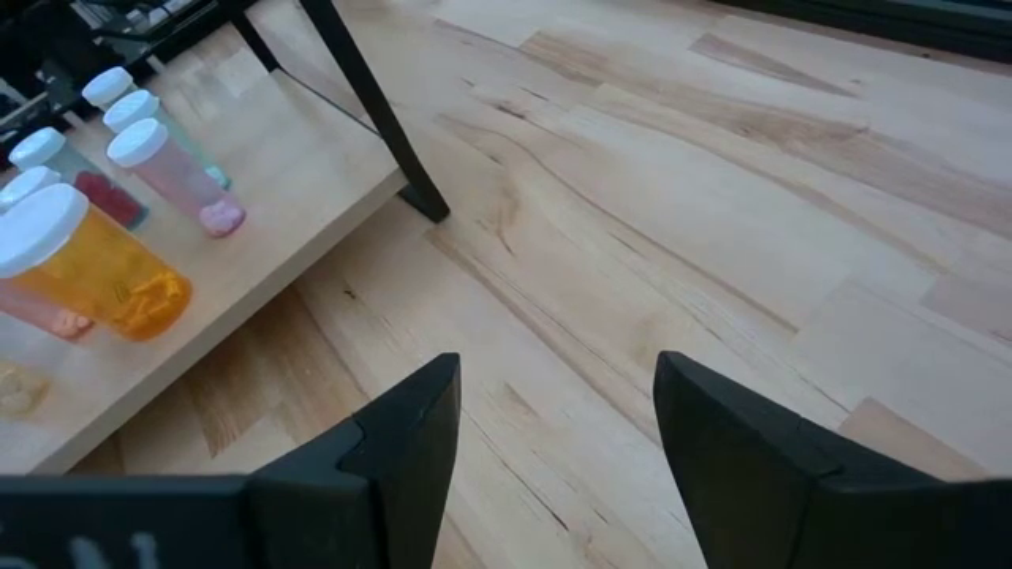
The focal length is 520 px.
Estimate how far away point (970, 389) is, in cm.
17.2
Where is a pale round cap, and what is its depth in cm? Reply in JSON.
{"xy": [135, 108], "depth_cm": 25.9}
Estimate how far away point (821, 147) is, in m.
0.25
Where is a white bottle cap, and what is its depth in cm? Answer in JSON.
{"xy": [135, 144], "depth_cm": 23.6}
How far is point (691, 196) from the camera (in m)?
0.25
